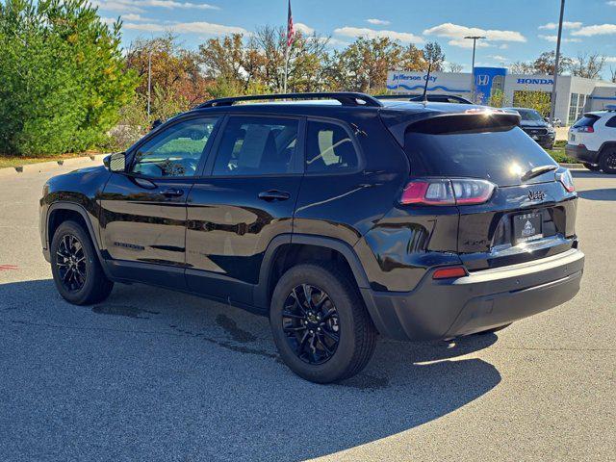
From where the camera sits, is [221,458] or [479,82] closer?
[221,458]

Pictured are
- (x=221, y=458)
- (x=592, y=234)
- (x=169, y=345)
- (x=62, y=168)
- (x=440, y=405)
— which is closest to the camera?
(x=221, y=458)

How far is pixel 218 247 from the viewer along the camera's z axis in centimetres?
503

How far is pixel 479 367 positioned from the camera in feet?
16.1

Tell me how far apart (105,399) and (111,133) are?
79.5 ft

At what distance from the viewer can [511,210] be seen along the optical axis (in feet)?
13.9

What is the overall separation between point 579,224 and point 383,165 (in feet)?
26.3

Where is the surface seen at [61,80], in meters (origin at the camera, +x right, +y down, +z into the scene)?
(-7.01, -4.27, 20.52)

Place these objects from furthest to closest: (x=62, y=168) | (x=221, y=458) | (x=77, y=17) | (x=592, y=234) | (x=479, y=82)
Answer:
(x=479, y=82)
(x=77, y=17)
(x=62, y=168)
(x=592, y=234)
(x=221, y=458)

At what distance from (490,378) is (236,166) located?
2.23 meters

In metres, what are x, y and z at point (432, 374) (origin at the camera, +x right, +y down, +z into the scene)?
(0.82, 0.95, 4.76)

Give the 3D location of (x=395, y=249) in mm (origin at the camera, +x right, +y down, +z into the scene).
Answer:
(489, 105, 4059)

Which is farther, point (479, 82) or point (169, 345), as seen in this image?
point (479, 82)

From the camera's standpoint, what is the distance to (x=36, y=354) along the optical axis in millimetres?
4977

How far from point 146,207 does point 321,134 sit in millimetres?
1646

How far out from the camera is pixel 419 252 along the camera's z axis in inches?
158

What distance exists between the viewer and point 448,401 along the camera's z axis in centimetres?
431

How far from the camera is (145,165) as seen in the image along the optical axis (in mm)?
5738

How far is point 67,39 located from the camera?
2355 centimetres

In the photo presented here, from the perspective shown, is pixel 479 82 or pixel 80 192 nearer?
pixel 80 192

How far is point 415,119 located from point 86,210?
3.06m

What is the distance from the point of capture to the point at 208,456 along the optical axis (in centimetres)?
357

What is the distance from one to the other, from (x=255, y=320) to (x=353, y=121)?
216 cm
